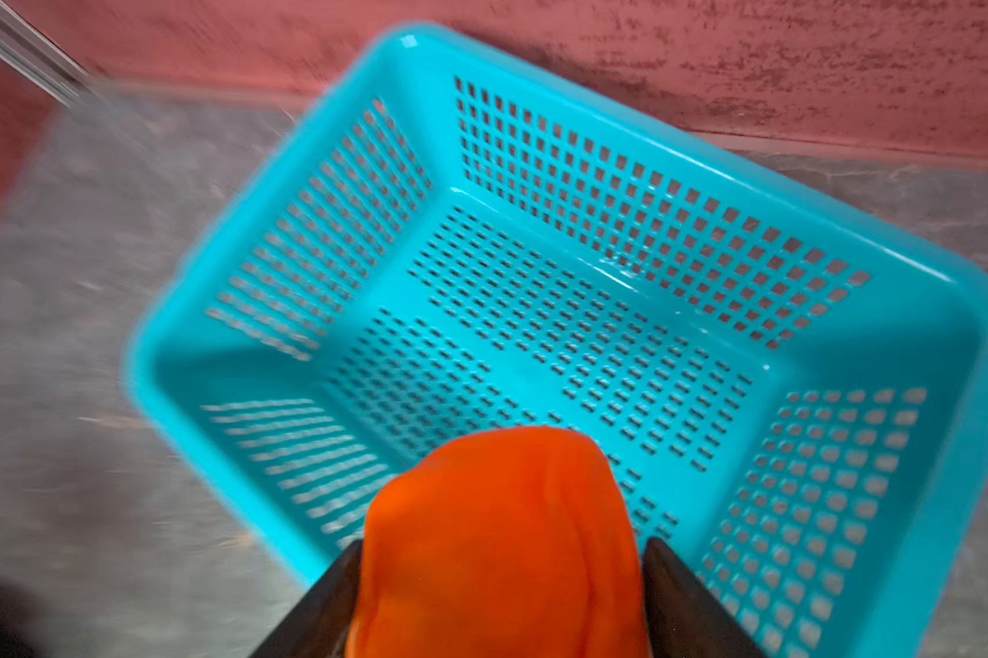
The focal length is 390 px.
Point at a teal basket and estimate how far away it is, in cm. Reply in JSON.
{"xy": [490, 253], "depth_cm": 32.2}
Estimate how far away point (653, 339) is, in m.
0.28
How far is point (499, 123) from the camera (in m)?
0.26
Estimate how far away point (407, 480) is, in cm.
8.7
